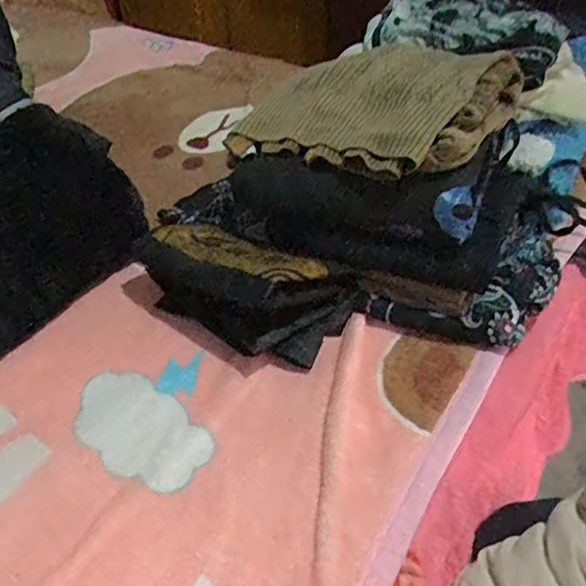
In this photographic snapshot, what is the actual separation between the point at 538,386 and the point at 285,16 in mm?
1155

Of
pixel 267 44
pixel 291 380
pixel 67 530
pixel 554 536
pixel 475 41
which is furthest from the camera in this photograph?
pixel 267 44

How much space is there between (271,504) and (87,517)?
0.417 feet

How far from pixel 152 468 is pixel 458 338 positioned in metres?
0.278

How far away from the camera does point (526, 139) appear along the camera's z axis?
23.04 inches

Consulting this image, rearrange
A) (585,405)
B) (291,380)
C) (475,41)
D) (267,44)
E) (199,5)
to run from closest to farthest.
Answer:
1. (291,380)
2. (475,41)
3. (585,405)
4. (267,44)
5. (199,5)

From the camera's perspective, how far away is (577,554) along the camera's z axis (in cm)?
27.1

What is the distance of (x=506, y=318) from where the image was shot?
491 mm

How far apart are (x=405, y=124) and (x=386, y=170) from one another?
0.040 metres

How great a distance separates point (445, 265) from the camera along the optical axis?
0.486 meters

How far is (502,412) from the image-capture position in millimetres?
467

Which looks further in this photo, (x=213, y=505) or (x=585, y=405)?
(x=585, y=405)

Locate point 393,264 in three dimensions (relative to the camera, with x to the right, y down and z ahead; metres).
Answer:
(0.088, -0.025, 0.500)

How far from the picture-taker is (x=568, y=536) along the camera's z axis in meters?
0.280

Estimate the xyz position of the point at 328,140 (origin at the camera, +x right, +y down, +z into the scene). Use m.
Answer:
(0.031, -0.134, 0.504)

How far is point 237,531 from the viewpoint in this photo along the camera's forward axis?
0.387 meters

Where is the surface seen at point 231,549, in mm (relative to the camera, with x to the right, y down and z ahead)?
(-41, 169, 378)

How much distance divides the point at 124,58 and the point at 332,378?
0.807 meters

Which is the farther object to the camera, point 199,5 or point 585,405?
point 199,5

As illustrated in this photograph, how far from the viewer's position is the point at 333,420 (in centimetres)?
45.4

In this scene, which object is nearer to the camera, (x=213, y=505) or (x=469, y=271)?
(x=213, y=505)

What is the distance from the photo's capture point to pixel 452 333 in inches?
19.96

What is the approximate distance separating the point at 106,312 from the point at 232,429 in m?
0.187
